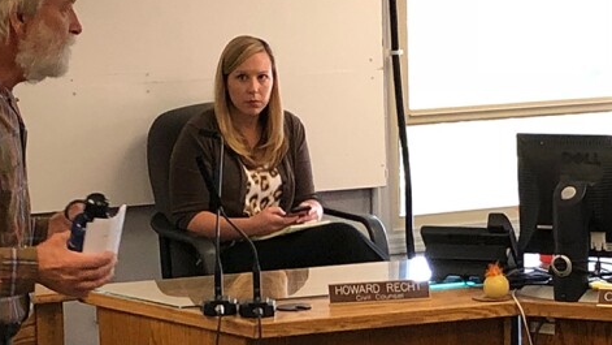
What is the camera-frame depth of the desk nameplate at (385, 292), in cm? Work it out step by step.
Edges: (328, 294), (429, 288)
Actual size parallel to the image plane ~ 22.1 cm
Apparent size = sqrt((429 - 328)**2 + (294 - 288)**2) = 101 px
Focal length ~ 1450 px
Depth = focal length * actual size / apparent size = 1450 * 22.1 / 101 = 317.3 cm
